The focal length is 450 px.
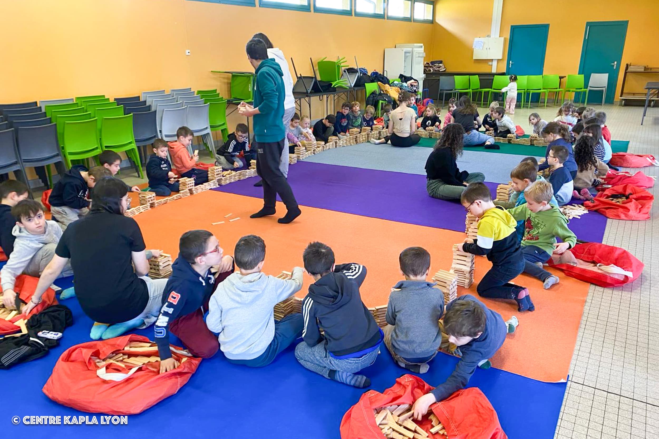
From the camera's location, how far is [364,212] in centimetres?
511

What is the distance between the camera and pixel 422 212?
5086 millimetres

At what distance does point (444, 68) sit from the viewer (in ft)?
56.6

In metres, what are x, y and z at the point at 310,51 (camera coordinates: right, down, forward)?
(-0.51, -4.56, 12.12)

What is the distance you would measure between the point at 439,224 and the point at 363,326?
96.3 inches

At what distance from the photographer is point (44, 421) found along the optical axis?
2.33 metres

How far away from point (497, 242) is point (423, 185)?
10.0 ft

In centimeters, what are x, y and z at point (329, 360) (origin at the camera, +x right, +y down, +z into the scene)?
(0, 81, 257)

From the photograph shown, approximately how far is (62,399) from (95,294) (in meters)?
0.61

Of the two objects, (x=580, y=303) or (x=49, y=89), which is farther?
(x=49, y=89)

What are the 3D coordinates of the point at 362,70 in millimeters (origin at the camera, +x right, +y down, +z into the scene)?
(989, -4481, 13484)

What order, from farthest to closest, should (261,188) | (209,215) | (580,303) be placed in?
(261,188)
(209,215)
(580,303)

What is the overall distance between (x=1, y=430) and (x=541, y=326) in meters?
3.18

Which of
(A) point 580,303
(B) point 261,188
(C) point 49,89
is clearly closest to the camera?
(A) point 580,303

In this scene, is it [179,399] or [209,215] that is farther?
[209,215]

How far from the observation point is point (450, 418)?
2.17 meters

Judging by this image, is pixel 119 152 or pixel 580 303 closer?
pixel 580 303

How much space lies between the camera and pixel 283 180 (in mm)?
4672

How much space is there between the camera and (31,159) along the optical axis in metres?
5.66

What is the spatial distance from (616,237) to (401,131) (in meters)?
4.68

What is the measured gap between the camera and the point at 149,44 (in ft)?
28.1

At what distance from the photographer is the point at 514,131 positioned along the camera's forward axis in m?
8.70

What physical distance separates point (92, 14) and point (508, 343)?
27.3 ft
